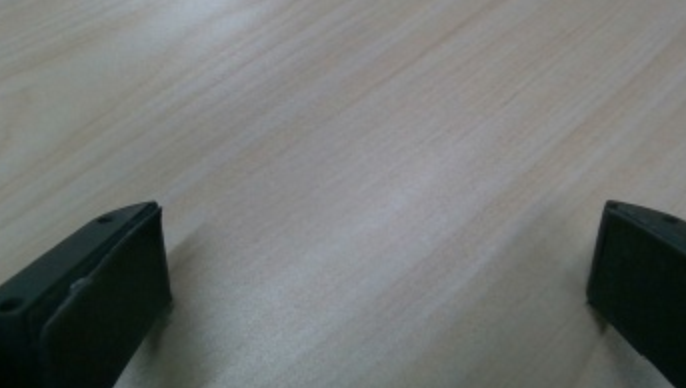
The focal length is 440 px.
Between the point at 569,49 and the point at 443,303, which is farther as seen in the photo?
the point at 569,49

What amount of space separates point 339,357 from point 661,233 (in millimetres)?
65

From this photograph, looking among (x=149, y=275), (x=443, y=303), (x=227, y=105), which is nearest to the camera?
(x=149, y=275)

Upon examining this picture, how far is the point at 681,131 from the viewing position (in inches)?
4.73

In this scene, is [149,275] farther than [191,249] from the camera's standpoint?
No

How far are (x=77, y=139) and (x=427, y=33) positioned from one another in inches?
4.20

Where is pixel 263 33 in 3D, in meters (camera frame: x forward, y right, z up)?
(0.134, -0.025, 0.050)

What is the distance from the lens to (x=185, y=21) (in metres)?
0.14

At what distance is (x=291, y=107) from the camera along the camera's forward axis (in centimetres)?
12.2

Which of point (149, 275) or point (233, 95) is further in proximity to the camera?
point (233, 95)

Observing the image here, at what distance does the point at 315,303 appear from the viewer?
0.329 feet

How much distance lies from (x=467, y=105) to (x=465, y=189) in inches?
1.05

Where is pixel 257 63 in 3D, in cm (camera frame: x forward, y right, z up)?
(12.9, -2.6, 3.9)

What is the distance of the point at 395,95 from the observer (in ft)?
0.41

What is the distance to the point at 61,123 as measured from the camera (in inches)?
4.64

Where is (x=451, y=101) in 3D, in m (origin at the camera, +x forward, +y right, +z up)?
(0.125, 0.031, 0.027)

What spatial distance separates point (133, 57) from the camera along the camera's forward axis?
0.421ft

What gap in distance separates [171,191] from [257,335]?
0.141 ft

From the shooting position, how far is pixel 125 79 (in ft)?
0.41

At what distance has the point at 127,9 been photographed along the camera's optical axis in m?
0.14

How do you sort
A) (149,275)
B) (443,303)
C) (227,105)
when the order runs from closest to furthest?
(149,275), (443,303), (227,105)

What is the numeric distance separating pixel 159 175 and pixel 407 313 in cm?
7.2

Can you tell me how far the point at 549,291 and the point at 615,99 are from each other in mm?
62
